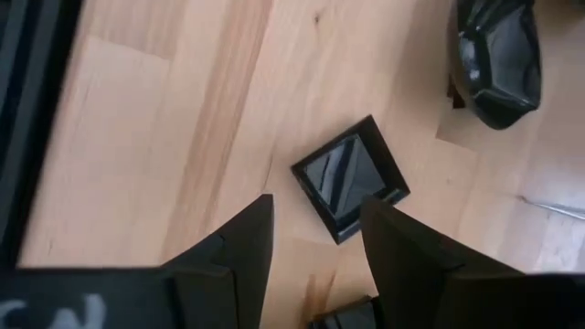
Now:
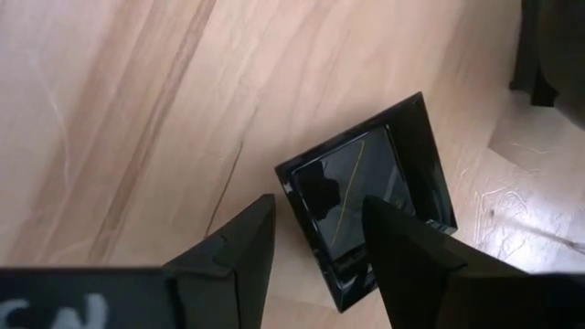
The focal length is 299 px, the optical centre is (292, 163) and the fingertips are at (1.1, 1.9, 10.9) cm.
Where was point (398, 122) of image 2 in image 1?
[363, 132]
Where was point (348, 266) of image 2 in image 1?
[344, 221]
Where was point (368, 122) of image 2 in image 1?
[344, 134]
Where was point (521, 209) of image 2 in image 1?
[470, 177]
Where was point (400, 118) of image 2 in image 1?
[363, 130]
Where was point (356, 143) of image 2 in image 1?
[341, 144]
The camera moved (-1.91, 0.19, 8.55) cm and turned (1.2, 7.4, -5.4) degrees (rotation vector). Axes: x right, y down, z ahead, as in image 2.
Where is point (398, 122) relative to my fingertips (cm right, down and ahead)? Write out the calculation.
Same point in image 1: (363, 132)
Lens distortion: small
Without the rotation = (363, 132) rotated by (-1.2, -7.4, 5.4) degrees = (325, 144)
Parallax in x = 325 - 398 = -73 px
Pixels from centre = 325 - 292 = 33 px
Depth = (focal length · move right - pixels from centre · move ahead) / parallax = (299 · (-1.91) - 33 · 8.55) / (-73) = (-571.09 - 282.15) / (-73) = -853.24 / (-73) = 11.7 cm
Right of the camera = (x - centre x) · depth / focal length = (398 - 292) · 11.7 / 299 = 4.1 cm
Down from the camera = (y - centre y) · depth / focal length = (122 - 163) · 11.7 / 299 = -1.6 cm
Offset = (right, down, depth) - fingertips = (4.1, -1.6, 11.7) - (1.1, 1.9, 10.9) = (3.0, -3.5, 0.8) cm
Between the fingers? no
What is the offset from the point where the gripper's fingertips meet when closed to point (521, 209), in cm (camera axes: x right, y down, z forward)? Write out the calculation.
Same point in image 1: (470, 177)
Lens distortion: small
Without the rotation = (470, 177) rotated by (-1.2, -7.4, 5.4) degrees = (419, 196)
Parallax in x = 419 - 521 = -102 px
Pixels from centre = 419 - 292 = 127 px
Depth = (focal length · move right - pixels from centre · move ahead) / parallax = (299 · (-1.91) - 127 · 8.55) / (-102) = (-571.09 - 1085.85) / (-102) = -1656.94 / (-102) = 16.2 cm
Right of the camera ≈ 12.6 cm
Down from the camera ≈ 2.6 cm
Offset = (right, down, depth) - fingertips = (12.6, 2.6, 16.2) - (1.1, 1.9, 10.9) = (11.5, 0.7, 5.3) cm
Between the fingers? no
